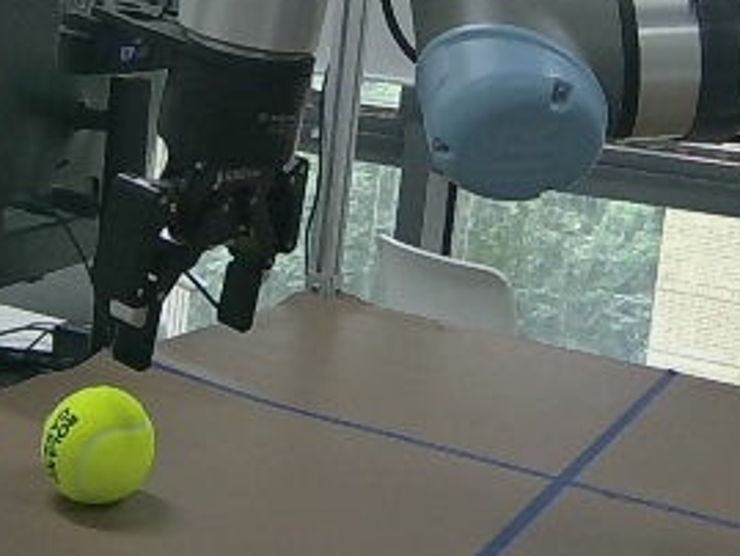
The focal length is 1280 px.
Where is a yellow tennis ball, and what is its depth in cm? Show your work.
Position in the image: (100, 441)
Edges: (97, 386), (97, 502)
Span in pixels = 502 - 386 = 116 px
Real span ≈ 6.7 cm
Distance = focal length · real span / span in pixels = 1280 · 6.7 / 116 = 73.9 cm
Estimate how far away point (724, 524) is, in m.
0.849
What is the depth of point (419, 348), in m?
1.220
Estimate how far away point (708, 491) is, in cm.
90.6
